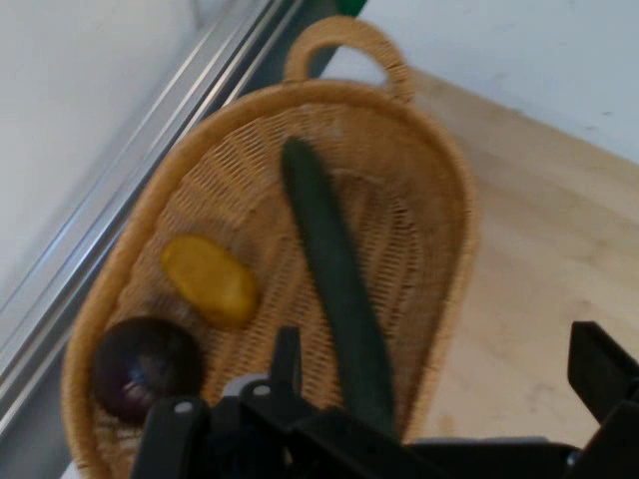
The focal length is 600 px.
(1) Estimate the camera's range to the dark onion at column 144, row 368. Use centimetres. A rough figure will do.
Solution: about 42 cm
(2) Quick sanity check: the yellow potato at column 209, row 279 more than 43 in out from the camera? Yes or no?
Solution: no
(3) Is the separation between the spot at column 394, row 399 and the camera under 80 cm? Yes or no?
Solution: yes
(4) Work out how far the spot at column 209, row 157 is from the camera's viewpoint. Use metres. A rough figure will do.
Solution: about 0.52 m
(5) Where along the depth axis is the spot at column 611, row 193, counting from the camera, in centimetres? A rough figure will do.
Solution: about 46 cm
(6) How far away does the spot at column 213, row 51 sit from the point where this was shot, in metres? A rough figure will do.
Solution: about 0.64 m
